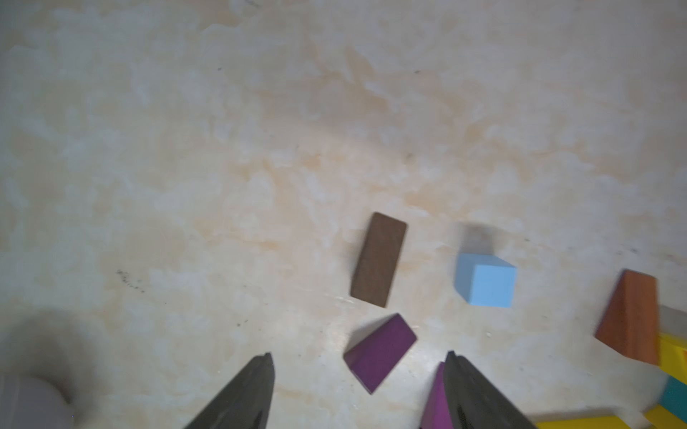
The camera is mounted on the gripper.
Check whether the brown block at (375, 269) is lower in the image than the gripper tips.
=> No.
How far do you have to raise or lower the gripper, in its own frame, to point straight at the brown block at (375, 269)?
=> It's 2.2 cm down.
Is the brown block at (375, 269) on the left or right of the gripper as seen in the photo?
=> The answer is right.
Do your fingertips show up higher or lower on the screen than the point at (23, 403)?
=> The fingertips are higher in the photo.
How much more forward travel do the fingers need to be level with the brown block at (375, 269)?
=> Looks like 8.9 cm.
